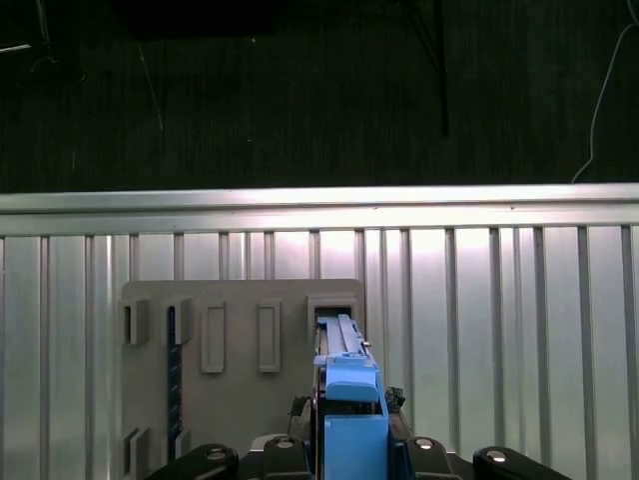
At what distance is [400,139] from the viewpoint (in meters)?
1.123

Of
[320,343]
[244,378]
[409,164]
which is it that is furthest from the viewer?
[409,164]

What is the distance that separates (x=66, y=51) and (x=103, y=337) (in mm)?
1163

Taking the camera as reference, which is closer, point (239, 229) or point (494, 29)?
point (239, 229)

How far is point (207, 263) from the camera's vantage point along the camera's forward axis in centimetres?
34.0

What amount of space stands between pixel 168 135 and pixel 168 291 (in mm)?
929

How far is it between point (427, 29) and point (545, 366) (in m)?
1.028

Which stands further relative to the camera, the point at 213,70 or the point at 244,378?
the point at 213,70

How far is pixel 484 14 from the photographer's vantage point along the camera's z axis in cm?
113.5

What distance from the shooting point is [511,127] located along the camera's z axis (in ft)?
3.689

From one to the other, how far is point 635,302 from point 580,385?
8.8 centimetres

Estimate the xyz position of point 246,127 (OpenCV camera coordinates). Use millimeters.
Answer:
(-209, -334, 1130)

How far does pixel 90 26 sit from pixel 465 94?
110.7 centimetres

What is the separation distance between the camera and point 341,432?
0.128 m

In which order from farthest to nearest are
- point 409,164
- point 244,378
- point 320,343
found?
1. point 409,164
2. point 244,378
3. point 320,343

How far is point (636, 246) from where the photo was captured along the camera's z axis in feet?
1.133

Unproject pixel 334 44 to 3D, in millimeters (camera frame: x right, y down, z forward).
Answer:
(45, -574, 1132)

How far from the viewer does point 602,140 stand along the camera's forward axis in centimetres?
113.0

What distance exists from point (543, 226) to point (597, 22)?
1186mm

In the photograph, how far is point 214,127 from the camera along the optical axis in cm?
113.2

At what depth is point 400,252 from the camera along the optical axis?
13.53 inches

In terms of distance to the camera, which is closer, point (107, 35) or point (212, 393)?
point (212, 393)

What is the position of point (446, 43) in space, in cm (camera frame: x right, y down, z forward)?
(36.8, -57.8, 113.0)
